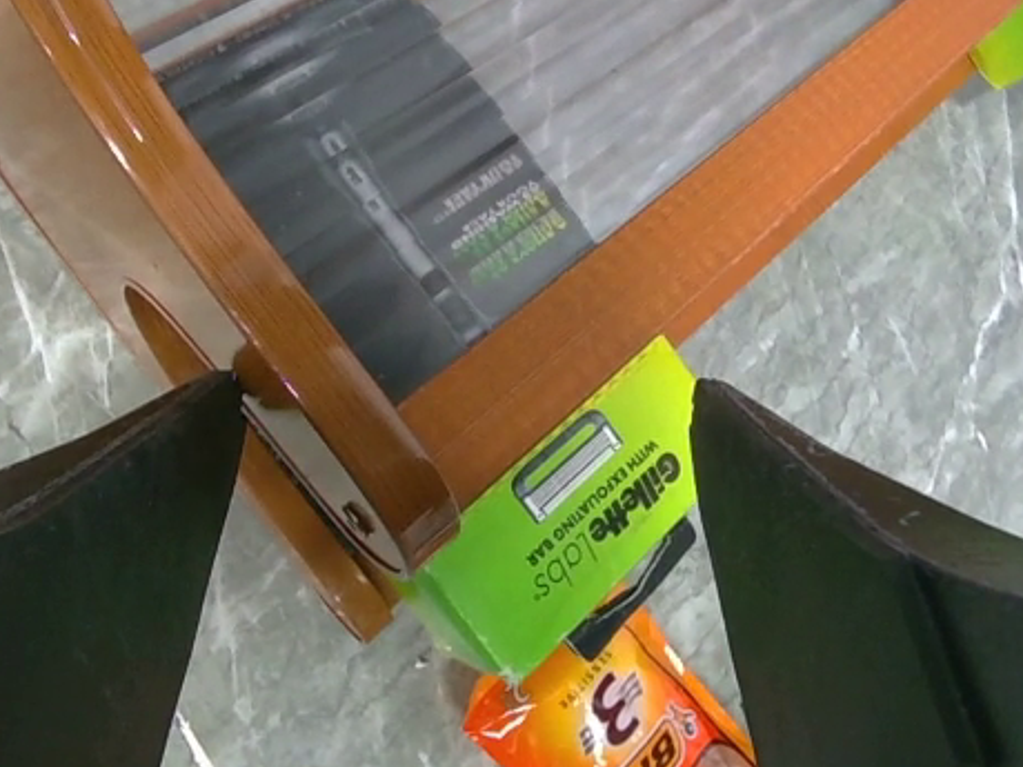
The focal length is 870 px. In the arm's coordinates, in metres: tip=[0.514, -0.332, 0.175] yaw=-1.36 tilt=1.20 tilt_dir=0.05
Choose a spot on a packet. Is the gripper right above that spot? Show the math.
Packet: pixel (621, 734)
Where the gripper would land: (467, 393)
Gap right in the picture: about 0.106 m
Gap up in the picture: about -0.085 m
Picture right, in the arm's axes = (cos(yaw), sin(yaw)) = (cos(-1.36), sin(-1.36)) = (0.209, -0.978)
Picture up, in the arm's axes = (-sin(yaw), cos(yaw)) = (0.978, 0.209)
Move = gap right * picture right + gap up * picture up = 0.106 * (0.209, -0.978) + (-0.085) * (0.978, 0.209) = (-0.061, -0.121) m
Target = tip + move = (0.514, -0.332) + (-0.061, -0.121) = (0.453, -0.453) m
Distance to move = sqrt((-0.061)^2 + (-0.121)^2) = 0.136 m
Lined up (within 0.02 m)? 0.136 >= 0.02, so no
